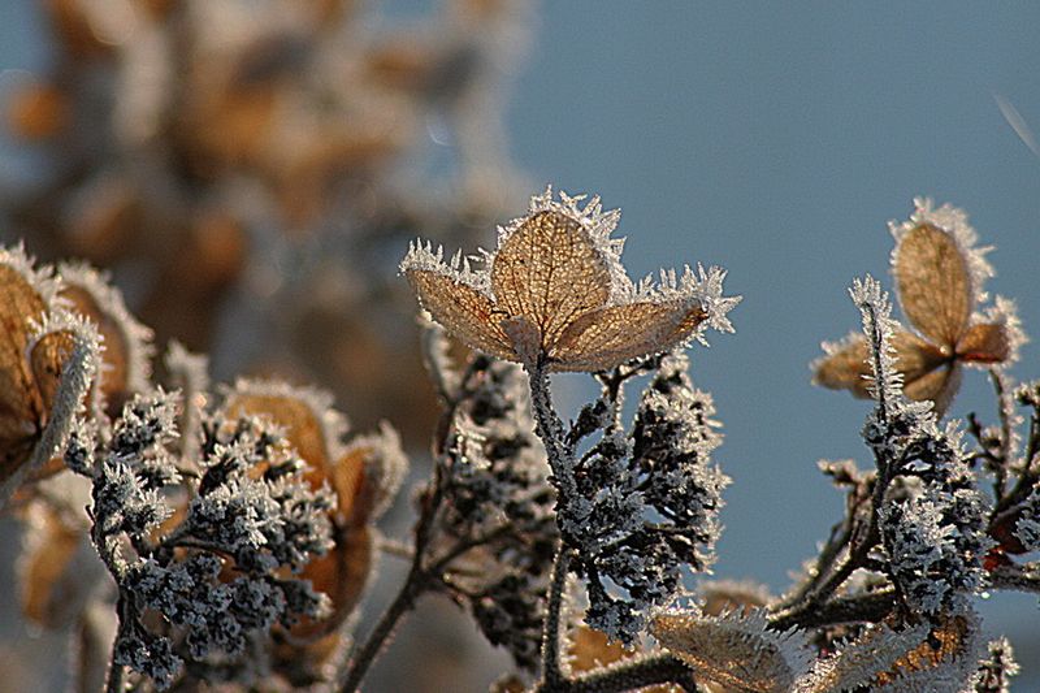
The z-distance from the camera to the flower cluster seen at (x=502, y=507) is 7.8 in.
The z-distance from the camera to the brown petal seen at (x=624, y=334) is 6.1 in.
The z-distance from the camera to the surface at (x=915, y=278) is 7.3 in.
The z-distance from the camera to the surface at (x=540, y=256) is 6.0 in.
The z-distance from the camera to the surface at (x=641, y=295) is 6.0 in.
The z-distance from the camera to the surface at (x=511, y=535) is 8.0 in.
